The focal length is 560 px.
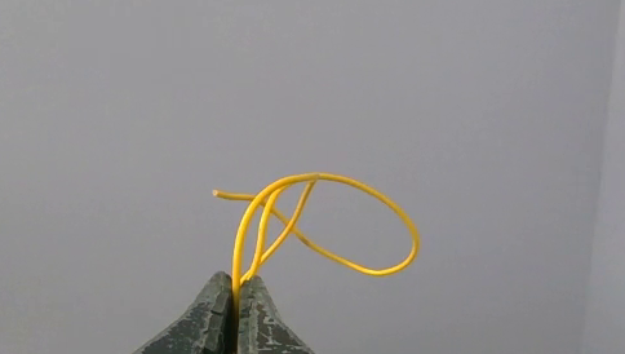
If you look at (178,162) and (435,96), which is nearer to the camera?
(178,162)

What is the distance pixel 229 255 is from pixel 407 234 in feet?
0.816

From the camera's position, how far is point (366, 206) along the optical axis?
73.3cm

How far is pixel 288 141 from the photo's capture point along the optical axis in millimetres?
671

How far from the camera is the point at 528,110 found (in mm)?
788

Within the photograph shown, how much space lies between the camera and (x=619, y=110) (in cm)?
82.0

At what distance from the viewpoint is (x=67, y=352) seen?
633mm

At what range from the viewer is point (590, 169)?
0.858 m

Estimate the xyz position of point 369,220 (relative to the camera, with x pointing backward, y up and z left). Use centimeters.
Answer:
(-74.1, -5.8, -7.4)

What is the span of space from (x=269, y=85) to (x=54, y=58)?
0.231m

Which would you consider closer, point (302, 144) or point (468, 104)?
point (302, 144)

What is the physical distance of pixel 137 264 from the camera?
2.093ft

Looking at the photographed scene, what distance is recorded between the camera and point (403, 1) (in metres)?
0.682

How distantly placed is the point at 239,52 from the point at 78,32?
170mm

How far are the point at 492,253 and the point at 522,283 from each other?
86 mm

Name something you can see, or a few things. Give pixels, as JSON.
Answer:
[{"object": "yellow cable", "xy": [324, 226]}]

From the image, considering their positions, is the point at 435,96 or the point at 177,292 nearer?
the point at 177,292

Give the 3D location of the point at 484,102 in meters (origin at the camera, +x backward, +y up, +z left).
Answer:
(-0.760, 0.095, -0.223)
